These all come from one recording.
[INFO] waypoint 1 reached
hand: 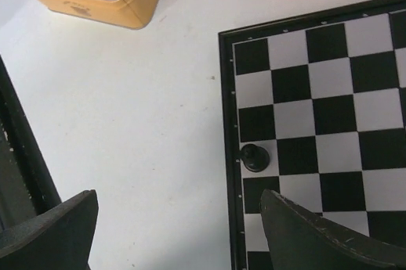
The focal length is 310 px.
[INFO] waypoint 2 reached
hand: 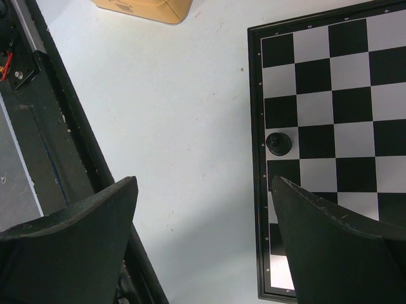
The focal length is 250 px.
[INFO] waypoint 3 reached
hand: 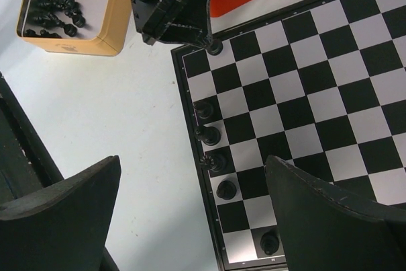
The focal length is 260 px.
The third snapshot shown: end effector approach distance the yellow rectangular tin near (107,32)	285 millimetres
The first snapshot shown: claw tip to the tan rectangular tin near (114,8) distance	282 millimetres
